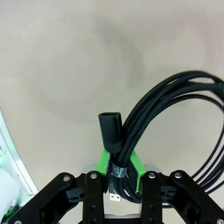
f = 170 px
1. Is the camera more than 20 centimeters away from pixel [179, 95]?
no
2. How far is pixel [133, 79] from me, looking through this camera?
24.5 centimeters
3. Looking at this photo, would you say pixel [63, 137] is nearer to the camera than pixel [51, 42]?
no
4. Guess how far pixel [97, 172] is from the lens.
11.3 centimeters
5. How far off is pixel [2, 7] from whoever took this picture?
18.8 centimeters
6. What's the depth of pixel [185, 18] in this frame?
21.7 centimeters
